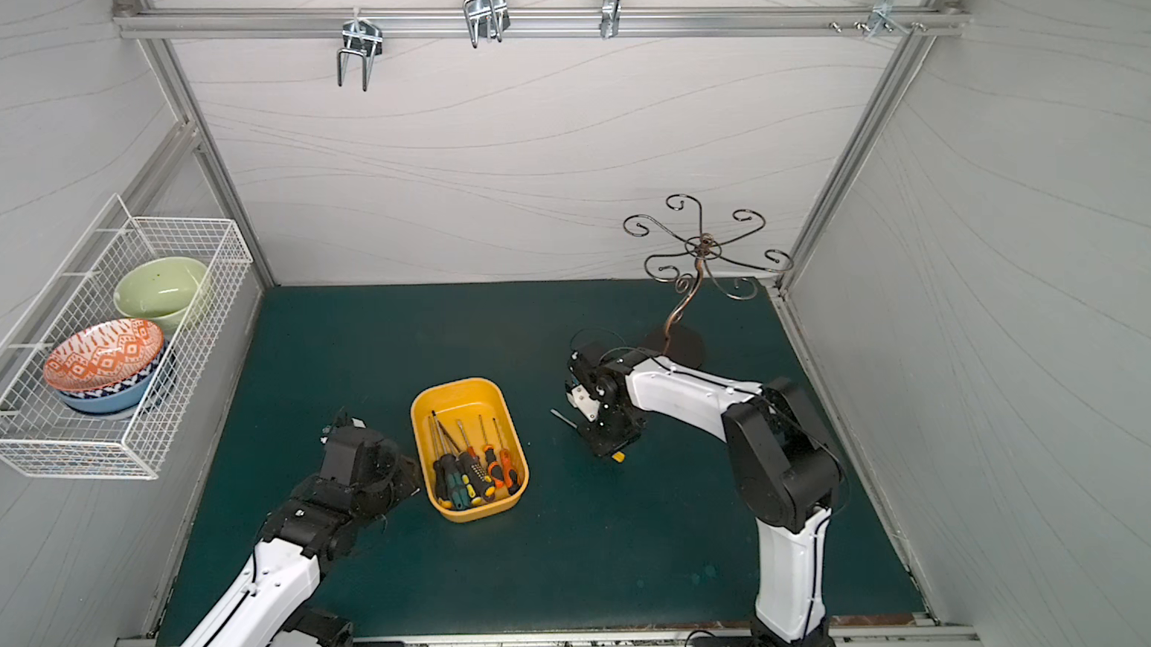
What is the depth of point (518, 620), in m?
0.80
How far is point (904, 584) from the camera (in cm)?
84.0
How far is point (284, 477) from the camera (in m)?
0.63
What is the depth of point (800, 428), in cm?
55.2
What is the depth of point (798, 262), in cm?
118.7
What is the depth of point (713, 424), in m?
0.59
